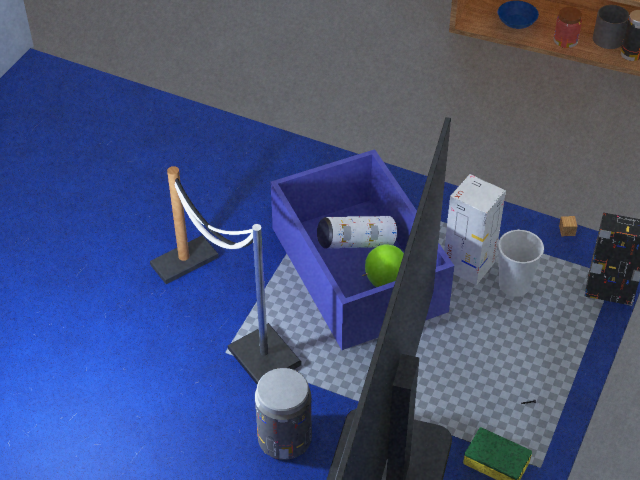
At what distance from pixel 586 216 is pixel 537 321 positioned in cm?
116.4

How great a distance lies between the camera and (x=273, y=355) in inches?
79.61

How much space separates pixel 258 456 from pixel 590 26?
221.5 centimetres

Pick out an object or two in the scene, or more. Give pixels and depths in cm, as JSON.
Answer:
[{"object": "block", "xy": [568, 226], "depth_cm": 220.2}, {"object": "jar", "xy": [283, 413], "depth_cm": 181.5}]

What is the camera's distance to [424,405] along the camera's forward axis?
6.474 feet

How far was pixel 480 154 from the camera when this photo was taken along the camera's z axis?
10.973ft

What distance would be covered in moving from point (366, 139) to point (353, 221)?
4.335ft

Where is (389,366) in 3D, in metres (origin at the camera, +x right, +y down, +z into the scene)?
(0.089, 0.162, 1.587)

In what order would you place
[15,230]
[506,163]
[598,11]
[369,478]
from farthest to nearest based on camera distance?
1. [598,11]
2. [506,163]
3. [15,230]
4. [369,478]

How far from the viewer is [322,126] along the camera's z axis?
3421 mm

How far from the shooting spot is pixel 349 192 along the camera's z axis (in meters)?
2.235

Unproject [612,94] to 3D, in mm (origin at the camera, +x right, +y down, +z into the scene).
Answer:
(829, -412, 3508)

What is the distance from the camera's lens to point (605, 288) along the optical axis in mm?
2095

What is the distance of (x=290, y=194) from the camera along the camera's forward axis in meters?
2.173

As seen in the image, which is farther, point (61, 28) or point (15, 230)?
point (61, 28)

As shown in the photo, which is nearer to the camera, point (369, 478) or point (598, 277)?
point (369, 478)

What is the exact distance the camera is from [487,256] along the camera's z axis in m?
2.120

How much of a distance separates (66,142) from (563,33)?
1735mm
